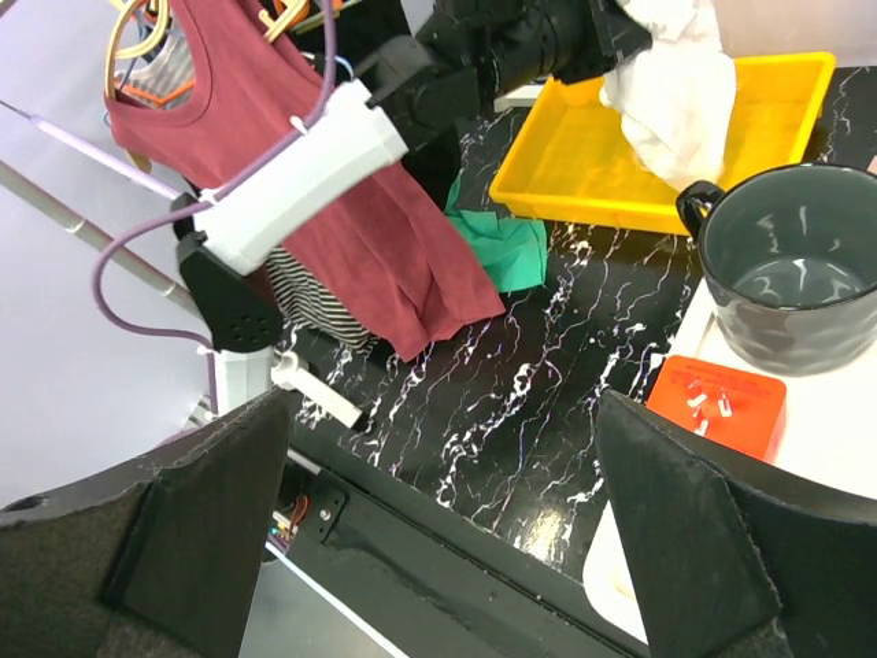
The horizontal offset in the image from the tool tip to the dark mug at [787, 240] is 18.4 cm to the right.
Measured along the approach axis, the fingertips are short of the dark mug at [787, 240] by 13.7 cm.
